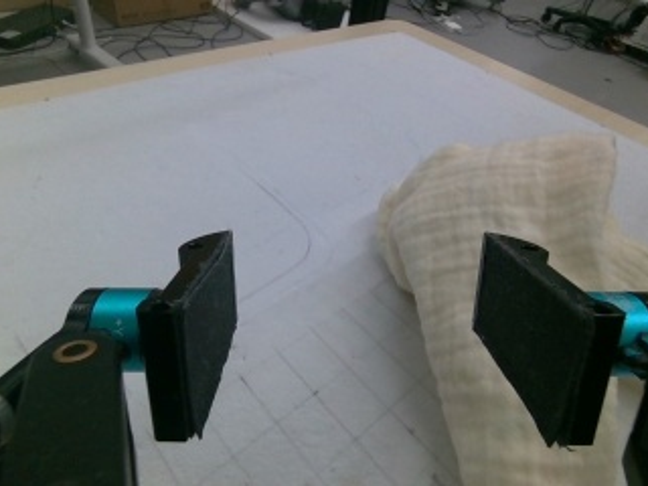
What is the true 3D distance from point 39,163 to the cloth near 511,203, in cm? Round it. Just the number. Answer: 26
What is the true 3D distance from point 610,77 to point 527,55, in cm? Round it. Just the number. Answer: 47
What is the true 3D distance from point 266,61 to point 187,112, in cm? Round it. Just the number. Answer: 12
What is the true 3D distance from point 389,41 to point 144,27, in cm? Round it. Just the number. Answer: 203
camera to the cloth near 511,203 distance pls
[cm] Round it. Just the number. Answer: 17
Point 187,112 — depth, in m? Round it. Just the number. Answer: 0.33
